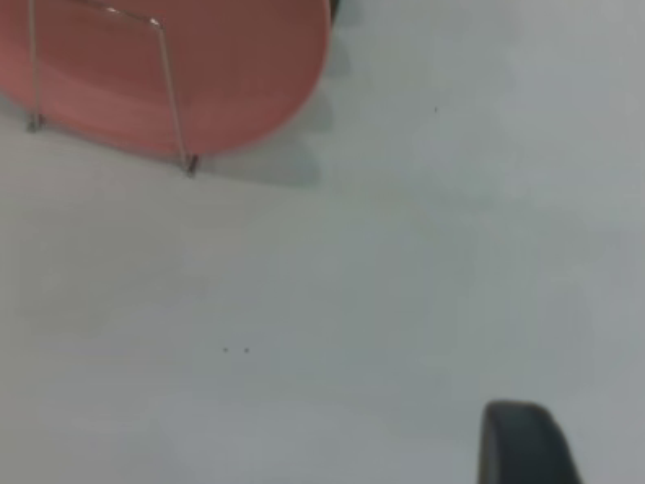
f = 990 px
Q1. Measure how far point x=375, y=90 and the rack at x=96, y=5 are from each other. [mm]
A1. It comes to 160 millimetres.

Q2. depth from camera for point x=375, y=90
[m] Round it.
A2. Looks like 0.54 metres.

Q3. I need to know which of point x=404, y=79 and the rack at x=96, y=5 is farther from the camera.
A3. My answer is point x=404, y=79.

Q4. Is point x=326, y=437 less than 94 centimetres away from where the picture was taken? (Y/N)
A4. Y

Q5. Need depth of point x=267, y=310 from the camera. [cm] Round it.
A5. About 47 centimetres.

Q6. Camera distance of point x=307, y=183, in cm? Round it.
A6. Point x=307, y=183 sits about 51 centimetres away.

